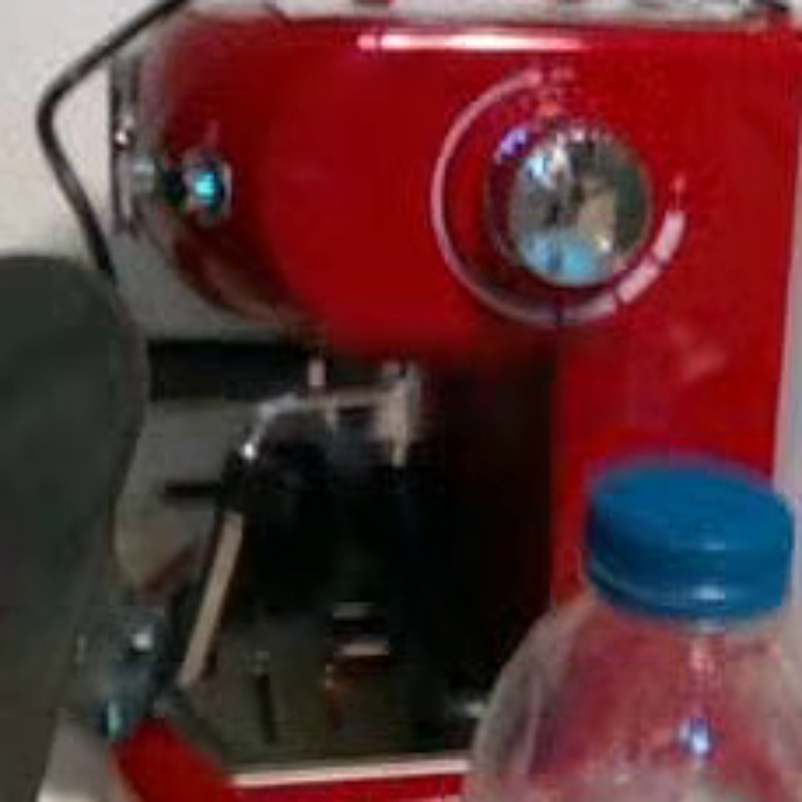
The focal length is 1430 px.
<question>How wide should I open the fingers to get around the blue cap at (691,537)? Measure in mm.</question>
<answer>28 mm.</answer>
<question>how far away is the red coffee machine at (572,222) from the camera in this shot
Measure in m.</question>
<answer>0.386 m.</answer>
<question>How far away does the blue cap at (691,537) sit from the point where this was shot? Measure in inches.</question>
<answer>7.5 in.</answer>
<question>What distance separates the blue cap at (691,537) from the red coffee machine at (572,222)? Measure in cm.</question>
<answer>20.1 cm.</answer>
